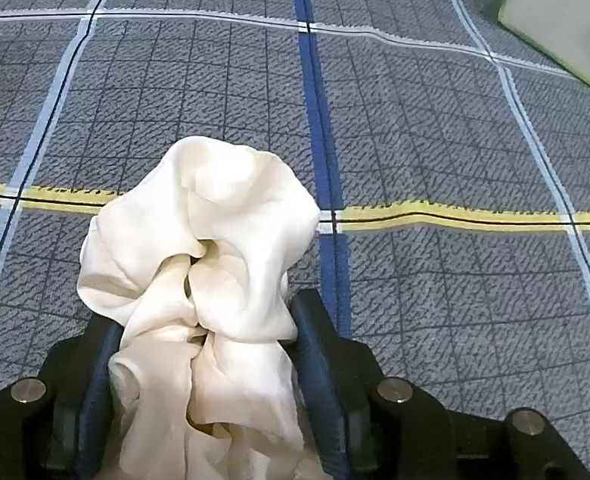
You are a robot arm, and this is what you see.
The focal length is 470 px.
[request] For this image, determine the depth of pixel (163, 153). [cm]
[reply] roughly 15 cm
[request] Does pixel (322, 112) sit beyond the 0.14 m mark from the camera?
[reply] yes
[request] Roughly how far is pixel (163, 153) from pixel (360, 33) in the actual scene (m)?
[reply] roughly 0.12 m
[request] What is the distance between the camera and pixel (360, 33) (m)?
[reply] roughly 0.21 m
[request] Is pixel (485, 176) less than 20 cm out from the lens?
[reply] yes
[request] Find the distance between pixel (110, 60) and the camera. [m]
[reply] roughly 0.18 m
